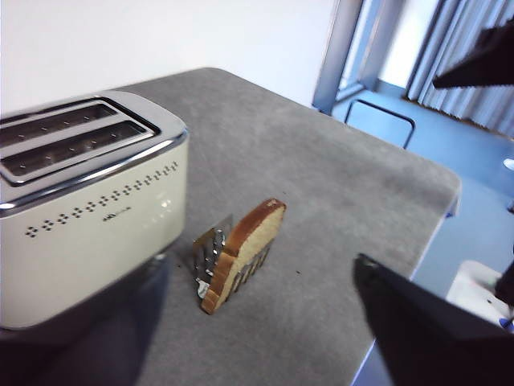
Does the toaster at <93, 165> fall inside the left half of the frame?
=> Yes.
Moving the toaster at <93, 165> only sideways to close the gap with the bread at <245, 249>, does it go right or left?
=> Right.
